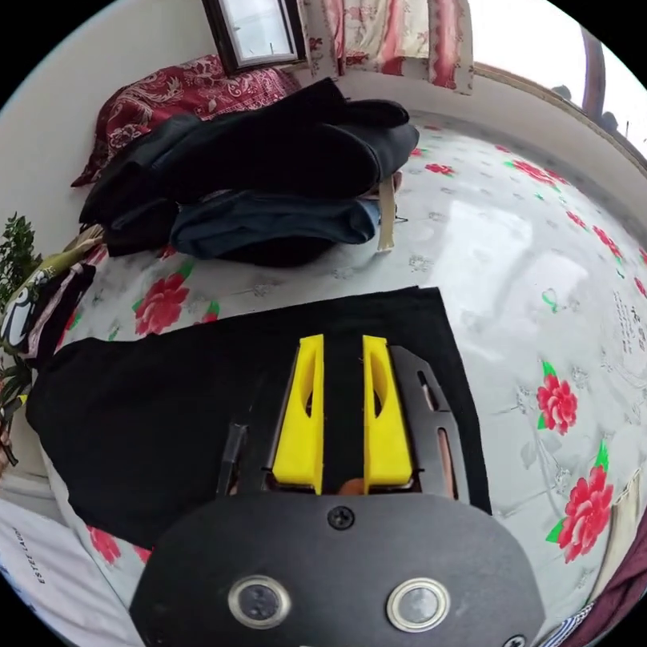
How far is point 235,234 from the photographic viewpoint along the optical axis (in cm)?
27.9

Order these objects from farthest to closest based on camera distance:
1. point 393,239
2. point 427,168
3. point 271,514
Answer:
point 427,168 > point 393,239 > point 271,514

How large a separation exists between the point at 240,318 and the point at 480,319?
30.7cm

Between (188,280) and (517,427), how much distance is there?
51.4 centimetres

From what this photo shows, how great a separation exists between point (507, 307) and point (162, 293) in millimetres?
549

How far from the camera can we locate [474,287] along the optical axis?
263mm

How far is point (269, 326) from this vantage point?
10.68 inches

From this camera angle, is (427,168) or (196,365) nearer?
(196,365)

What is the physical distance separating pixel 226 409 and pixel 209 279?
0.221 metres

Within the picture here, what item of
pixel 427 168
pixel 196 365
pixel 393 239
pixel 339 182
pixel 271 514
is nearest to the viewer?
pixel 271 514

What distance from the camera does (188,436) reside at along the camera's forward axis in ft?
0.690

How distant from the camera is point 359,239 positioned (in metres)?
0.248

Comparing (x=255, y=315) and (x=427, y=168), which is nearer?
(x=255, y=315)

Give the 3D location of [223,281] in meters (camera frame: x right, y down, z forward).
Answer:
(-0.157, -0.068, 0.333)

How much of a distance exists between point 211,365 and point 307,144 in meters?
0.264

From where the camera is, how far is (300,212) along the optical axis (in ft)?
0.792

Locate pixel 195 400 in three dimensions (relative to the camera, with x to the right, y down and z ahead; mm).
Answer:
(-153, 88, 233)

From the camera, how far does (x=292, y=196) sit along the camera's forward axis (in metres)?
0.236

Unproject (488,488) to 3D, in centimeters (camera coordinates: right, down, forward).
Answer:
(16.1, 15.7, 14.3)

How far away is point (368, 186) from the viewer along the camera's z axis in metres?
0.190

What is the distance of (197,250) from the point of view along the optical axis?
0.307 m

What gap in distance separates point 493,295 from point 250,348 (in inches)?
12.81

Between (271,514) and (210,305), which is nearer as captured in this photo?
(271,514)
